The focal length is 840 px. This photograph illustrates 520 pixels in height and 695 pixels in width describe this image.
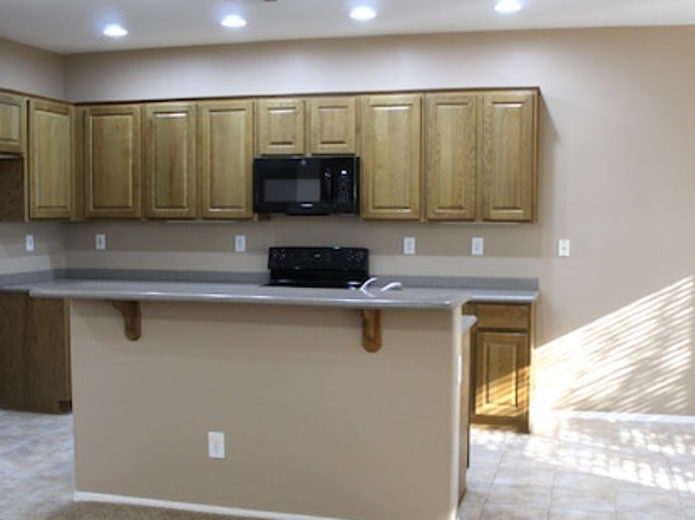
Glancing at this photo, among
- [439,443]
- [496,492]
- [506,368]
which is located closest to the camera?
[439,443]

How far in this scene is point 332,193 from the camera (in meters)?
5.70

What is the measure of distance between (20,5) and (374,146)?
2.32 m

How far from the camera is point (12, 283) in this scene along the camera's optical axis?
6037mm

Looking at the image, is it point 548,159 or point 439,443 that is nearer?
point 439,443

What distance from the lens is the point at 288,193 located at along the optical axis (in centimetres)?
579

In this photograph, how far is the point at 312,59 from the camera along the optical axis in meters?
5.99

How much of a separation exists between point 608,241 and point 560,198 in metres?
0.43

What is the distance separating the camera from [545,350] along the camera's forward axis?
5.71 meters

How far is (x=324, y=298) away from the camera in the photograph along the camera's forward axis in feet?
11.2

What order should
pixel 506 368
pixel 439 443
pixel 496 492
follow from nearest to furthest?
pixel 439 443 → pixel 496 492 → pixel 506 368

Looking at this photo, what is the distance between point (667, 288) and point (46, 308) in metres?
4.14

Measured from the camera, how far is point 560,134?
18.5ft

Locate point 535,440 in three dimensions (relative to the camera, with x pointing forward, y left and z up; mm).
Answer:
(5135, -1154, -1113)

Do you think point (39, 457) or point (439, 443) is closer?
point (439, 443)

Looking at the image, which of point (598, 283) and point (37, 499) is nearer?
point (37, 499)

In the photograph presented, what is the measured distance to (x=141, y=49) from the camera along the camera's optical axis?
20.9 ft

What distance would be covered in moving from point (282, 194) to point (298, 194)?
0.12m

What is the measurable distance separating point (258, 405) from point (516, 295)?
7.57 feet

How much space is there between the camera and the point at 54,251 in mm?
6562

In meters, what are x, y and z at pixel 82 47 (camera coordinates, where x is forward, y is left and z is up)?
(6.31, 1.96, 1.57)

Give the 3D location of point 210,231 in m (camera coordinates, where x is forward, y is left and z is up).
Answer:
(6.38, 1.04, 0.21)

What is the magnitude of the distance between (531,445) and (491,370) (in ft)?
1.84
